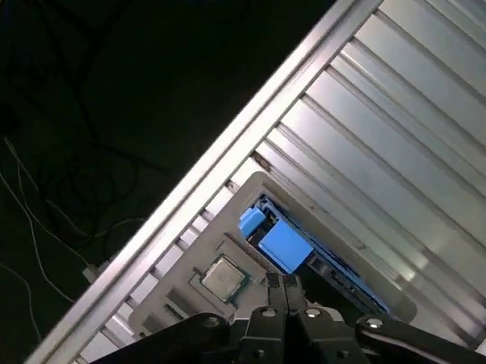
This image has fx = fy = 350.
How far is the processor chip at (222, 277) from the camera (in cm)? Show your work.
Real span ≈ 3.4 cm
Opposite edges: (210, 268), (237, 290)
Apparent span = √((237 - 210)² + (290 - 268)²) = 35 px
Depth = focal length · real span / apparent span = 350 · 3.4 / 35 = 34.0 cm
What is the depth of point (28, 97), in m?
1.212
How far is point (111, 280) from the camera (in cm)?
36.3
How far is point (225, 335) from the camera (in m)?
0.102
